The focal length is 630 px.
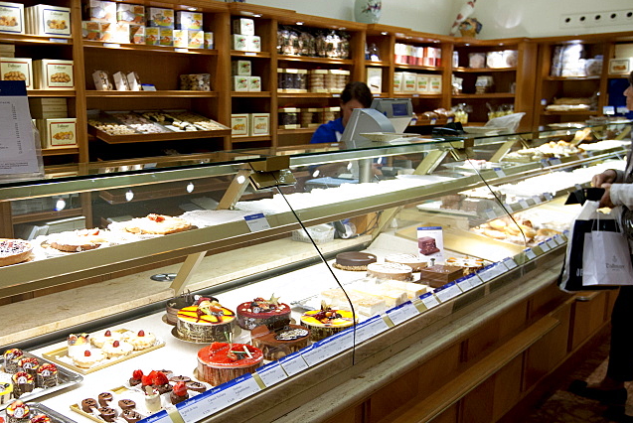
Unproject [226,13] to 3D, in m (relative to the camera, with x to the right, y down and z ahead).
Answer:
(-0.82, -1.79, 5.64)

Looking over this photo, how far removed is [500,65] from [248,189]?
7.21 metres

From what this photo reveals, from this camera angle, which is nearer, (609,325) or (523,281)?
(523,281)

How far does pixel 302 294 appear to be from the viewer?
2736mm

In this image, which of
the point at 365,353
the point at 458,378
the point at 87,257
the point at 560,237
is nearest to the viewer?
the point at 87,257

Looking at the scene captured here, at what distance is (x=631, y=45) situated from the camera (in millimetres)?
8003

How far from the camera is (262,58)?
244 inches

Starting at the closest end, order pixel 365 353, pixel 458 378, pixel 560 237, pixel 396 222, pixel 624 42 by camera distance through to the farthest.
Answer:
1. pixel 365 353
2. pixel 458 378
3. pixel 396 222
4. pixel 560 237
5. pixel 624 42

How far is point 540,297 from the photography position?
353 centimetres

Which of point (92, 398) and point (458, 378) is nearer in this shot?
point (92, 398)

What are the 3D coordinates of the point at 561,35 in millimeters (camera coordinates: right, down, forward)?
(3241, -2337, 8518)

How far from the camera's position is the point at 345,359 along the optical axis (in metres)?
2.17

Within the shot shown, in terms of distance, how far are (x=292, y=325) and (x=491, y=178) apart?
5.62 feet

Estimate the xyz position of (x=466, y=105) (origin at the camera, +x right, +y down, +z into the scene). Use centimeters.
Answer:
(219, -155, 935)

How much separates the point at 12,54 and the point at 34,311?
2.58 meters

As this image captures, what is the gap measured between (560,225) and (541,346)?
1.08 metres

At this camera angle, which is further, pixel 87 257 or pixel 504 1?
pixel 504 1

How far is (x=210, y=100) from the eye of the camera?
590 centimetres

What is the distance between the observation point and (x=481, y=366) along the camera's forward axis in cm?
287

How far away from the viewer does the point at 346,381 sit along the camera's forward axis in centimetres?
215

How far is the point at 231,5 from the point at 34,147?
4258mm

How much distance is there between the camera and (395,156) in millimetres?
3343

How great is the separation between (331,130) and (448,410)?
10.1ft
